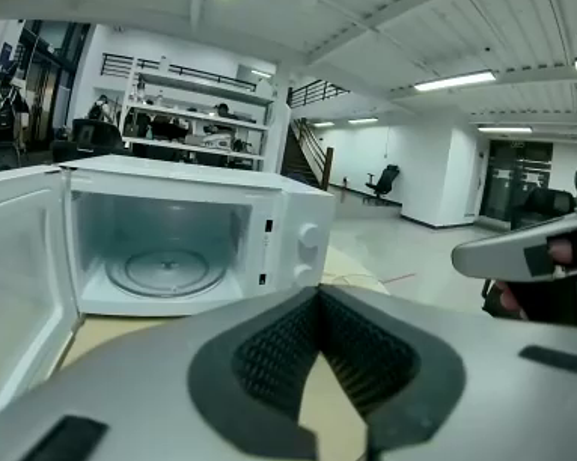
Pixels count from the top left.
What's the difference between how far the microwave at (192, 240) is and how far point (235, 282) is from the camera? Answer in a sentence.
Answer: My estimate is 0.14 m.
How far is point (448, 26) to the microwave at (192, 240)? Tell me briefly.
Answer: About 3.22 m.
Which one's nearer, point (466, 68) or point (425, 164)? Answer in a sentence.
Answer: The closer one is point (466, 68).
Find the depth of point (381, 116). Tell me briefly.
Answer: Around 5.00 m.
Which of the two, point (357, 67) or point (448, 26), is further from the camera? Answer in a sentence.
Answer: The more distant is point (357, 67).
